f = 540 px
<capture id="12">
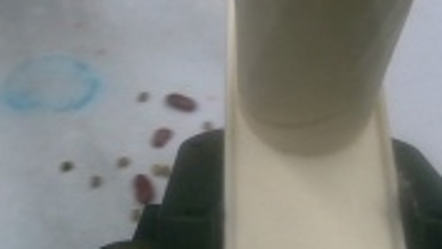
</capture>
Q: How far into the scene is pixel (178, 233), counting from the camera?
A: approx. 7.9cm
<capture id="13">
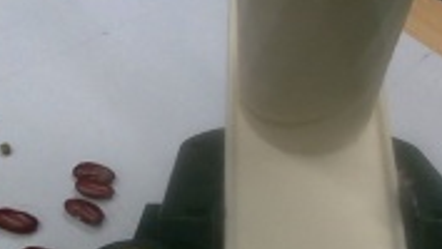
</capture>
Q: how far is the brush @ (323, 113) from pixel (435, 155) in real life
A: approx. 19.8cm
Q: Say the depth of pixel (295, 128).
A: approx. 9.4cm
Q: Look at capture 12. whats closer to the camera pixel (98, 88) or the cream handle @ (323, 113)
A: the cream handle @ (323, 113)
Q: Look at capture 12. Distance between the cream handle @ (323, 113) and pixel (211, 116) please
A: approx. 19.7cm
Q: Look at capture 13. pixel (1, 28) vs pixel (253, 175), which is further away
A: pixel (1, 28)
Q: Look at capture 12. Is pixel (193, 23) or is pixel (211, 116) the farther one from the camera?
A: pixel (193, 23)
